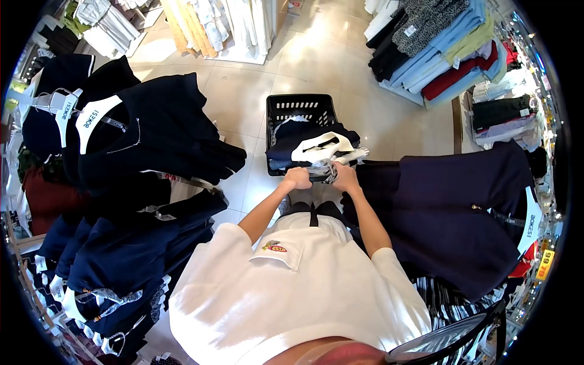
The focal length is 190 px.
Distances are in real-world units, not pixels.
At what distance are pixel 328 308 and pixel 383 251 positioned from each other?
24.5cm

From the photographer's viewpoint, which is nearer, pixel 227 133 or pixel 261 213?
pixel 261 213

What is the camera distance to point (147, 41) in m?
1.460

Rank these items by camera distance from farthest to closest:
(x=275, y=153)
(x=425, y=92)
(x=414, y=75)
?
(x=425, y=92), (x=414, y=75), (x=275, y=153)

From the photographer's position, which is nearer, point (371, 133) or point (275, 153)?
point (275, 153)

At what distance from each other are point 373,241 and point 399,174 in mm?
434

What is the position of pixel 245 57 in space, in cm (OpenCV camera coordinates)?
(-32.5, -101.0, 140.7)

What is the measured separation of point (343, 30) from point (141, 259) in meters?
2.303

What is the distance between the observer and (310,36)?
1.477 metres

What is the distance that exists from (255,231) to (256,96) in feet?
4.259

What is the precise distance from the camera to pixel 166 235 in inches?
20.89

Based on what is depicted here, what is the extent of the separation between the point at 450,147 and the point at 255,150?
2.217 m

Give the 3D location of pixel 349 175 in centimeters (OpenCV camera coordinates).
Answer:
(22.0, 1.2, 59.3)

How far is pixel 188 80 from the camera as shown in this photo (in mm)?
345

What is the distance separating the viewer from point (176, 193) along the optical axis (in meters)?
1.391

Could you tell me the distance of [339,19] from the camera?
1.432 meters

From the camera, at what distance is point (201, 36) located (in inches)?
43.43

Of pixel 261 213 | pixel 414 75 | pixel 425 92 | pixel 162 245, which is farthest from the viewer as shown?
pixel 425 92

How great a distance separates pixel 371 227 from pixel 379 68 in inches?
56.15

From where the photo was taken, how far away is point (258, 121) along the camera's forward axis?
1.451 m

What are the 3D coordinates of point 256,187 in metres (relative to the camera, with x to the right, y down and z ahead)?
(-0.191, 0.114, 1.365)

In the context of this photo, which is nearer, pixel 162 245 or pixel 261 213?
pixel 261 213

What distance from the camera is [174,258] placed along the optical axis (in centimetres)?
70.4
